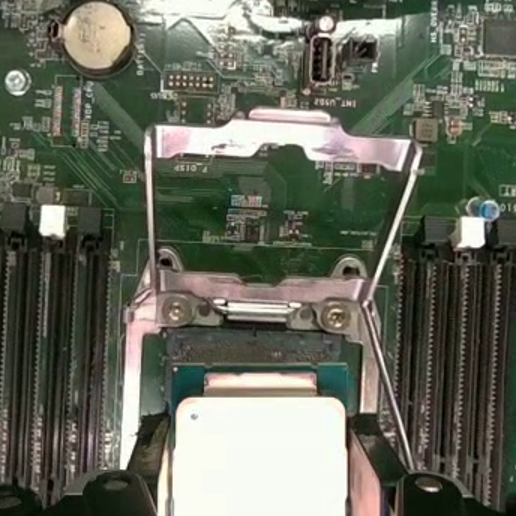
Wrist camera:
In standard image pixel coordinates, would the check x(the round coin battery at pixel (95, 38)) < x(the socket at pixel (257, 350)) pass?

yes

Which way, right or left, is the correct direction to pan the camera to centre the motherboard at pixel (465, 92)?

right

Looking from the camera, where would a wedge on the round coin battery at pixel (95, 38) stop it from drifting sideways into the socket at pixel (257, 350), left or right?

right

